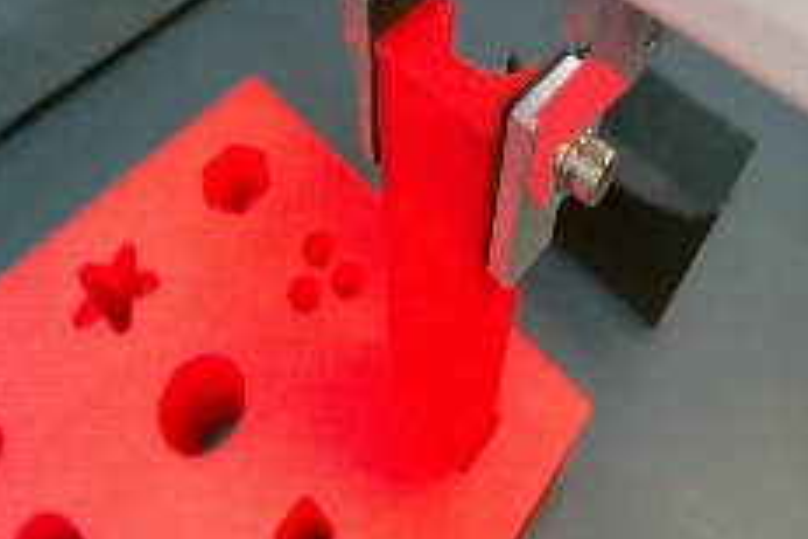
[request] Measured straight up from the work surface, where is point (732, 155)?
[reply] 2.3 cm
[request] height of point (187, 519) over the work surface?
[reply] 4.8 cm
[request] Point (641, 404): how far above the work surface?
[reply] 0.0 cm
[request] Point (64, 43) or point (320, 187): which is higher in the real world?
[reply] point (320, 187)
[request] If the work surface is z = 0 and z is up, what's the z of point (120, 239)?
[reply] 5.0 cm
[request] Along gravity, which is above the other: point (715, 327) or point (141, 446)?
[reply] point (141, 446)
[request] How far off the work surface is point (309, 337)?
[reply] 4.9 cm
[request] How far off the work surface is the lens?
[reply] 25.0 cm
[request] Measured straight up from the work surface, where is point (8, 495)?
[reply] 4.9 cm
